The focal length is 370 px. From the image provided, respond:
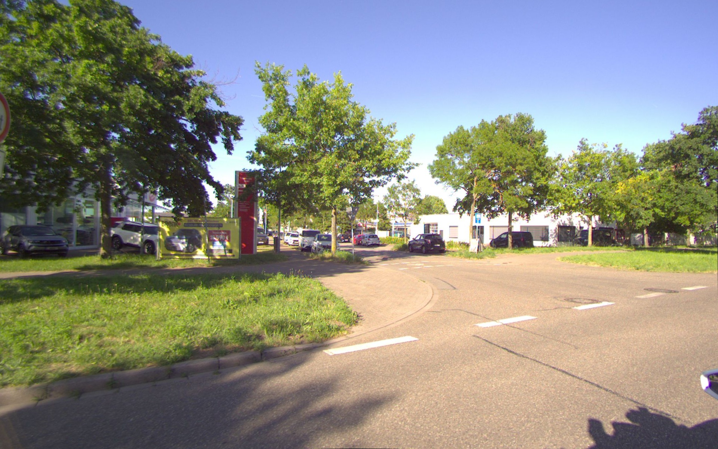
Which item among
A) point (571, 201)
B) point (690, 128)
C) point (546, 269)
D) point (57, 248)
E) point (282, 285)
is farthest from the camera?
point (571, 201)

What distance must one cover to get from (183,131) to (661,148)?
28954 millimetres

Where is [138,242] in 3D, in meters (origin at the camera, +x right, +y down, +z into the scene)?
(-13.29, 0.89, 21.87)

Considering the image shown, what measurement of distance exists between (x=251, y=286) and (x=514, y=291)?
671 centimetres

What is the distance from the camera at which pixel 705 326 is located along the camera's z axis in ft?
19.9

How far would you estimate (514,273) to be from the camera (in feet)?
43.8

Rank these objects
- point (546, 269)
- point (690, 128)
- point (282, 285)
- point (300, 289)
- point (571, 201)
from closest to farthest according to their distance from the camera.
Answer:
point (300, 289) < point (282, 285) < point (546, 269) < point (690, 128) < point (571, 201)

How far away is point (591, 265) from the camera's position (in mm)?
17697

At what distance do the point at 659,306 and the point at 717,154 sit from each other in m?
20.5

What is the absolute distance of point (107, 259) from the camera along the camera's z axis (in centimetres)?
1423

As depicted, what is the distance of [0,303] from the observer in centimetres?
709

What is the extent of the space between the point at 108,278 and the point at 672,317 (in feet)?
42.9

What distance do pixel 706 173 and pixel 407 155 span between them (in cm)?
1785

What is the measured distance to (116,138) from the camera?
12.7 metres

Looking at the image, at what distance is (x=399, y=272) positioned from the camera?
14.2 metres

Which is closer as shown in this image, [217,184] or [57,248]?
[217,184]

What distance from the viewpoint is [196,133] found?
15.6 m

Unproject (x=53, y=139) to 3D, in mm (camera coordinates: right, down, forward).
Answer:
(-11195, -3079, 13357)

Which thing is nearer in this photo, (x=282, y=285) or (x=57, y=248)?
(x=282, y=285)

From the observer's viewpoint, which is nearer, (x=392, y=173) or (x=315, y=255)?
(x=315, y=255)

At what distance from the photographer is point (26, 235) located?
17654 millimetres

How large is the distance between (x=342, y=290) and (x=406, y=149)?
38.0 feet

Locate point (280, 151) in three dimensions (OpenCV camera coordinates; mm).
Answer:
(-4323, -3842, 19502)
